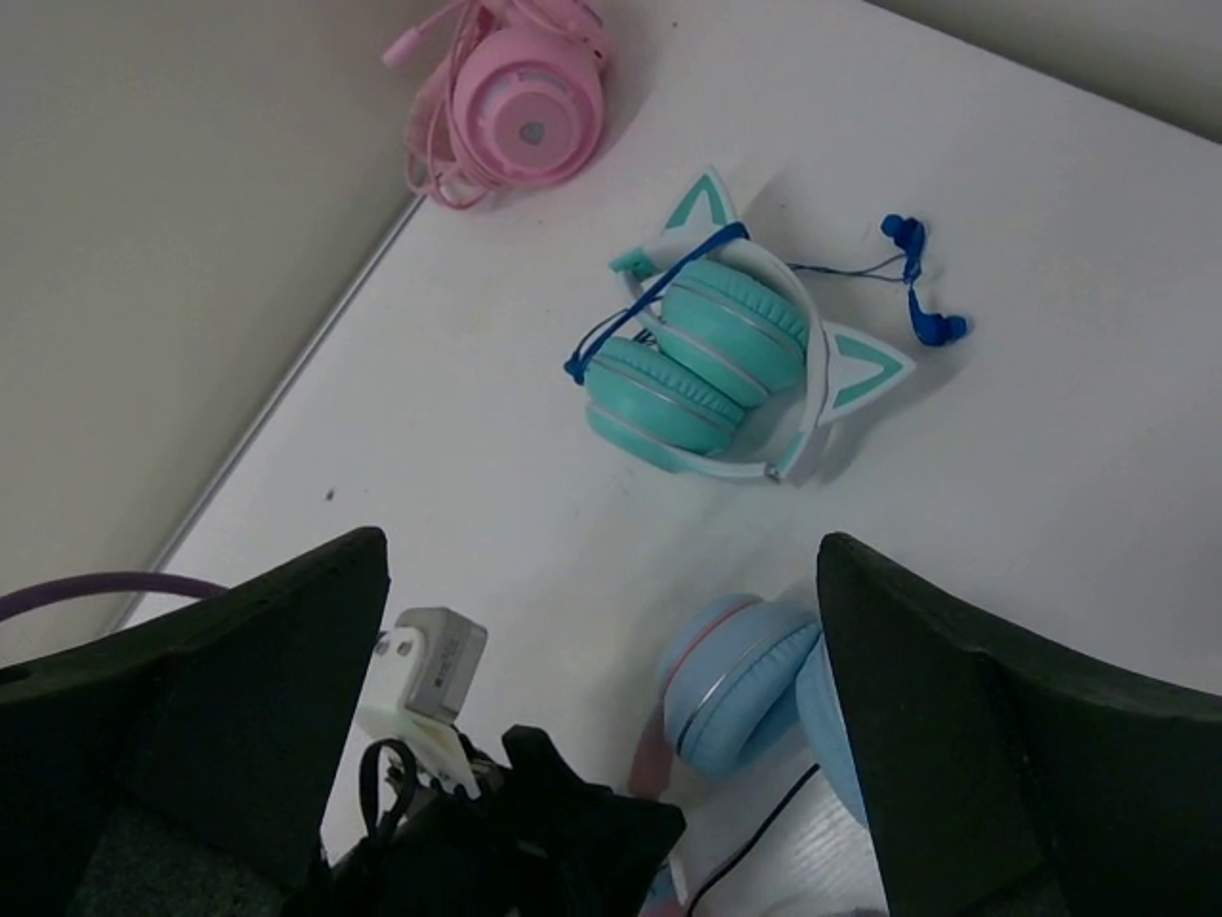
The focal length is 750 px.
Is the blue ear cup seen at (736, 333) less wide than 4 cm? True or false?
False
On screen, is the all-pink headphones positioned down or up compared with the cat ear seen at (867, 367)?
Up
Down or up in the picture: which way must the blue ear cup go to end up at the all-pink headphones?
Up
Someone wants to drag the all-pink headphones to the blue ear cup. Do they drag it right or left in the picture?
Right
Where the all-pink headphones is the reference, is the cat ear right or left of it in the photo?
Right
